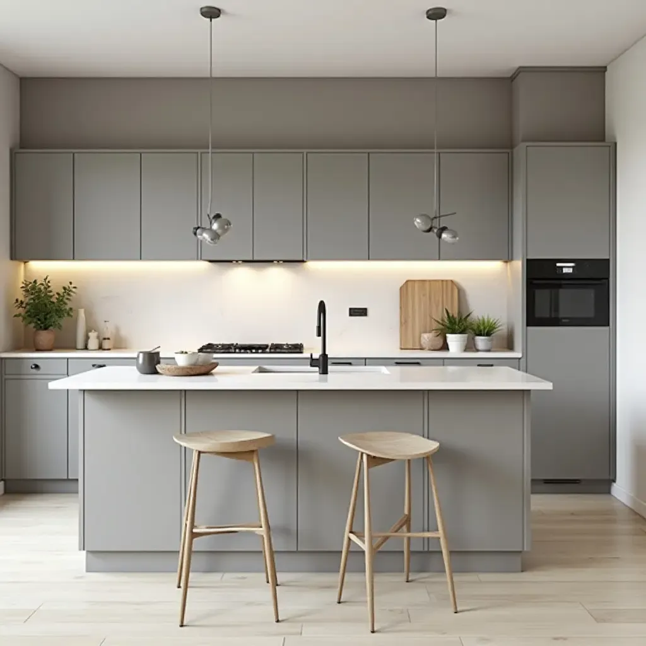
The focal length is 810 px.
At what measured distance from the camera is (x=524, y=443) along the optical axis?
12.9 ft

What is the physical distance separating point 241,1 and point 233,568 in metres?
3.00

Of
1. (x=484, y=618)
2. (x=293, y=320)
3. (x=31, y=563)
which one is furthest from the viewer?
(x=293, y=320)

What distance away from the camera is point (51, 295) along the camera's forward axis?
585 cm

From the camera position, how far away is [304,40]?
513cm

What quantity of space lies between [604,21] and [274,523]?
11.3 feet

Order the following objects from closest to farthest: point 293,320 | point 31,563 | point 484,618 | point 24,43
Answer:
1. point 484,618
2. point 31,563
3. point 24,43
4. point 293,320

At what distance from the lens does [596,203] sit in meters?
5.53

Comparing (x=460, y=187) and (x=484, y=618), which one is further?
(x=460, y=187)

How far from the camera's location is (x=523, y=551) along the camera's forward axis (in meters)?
4.07

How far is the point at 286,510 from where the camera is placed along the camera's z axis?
3916 mm

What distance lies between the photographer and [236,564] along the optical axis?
396 cm

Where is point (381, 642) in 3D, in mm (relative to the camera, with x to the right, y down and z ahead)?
(225, 1234, 3139)

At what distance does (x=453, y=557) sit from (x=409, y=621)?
27.2 inches

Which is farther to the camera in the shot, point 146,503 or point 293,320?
point 293,320

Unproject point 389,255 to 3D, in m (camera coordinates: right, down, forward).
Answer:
(0.48, -0.48, 5.80)

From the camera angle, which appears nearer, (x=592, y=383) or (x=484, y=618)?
(x=484, y=618)

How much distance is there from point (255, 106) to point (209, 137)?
1.61ft

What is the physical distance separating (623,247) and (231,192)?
2709mm

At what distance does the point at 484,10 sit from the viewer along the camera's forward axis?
15.1 ft

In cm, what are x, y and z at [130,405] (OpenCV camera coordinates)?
(-92, 40, 391)

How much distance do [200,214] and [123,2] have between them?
164 centimetres

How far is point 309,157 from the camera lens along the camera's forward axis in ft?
19.0
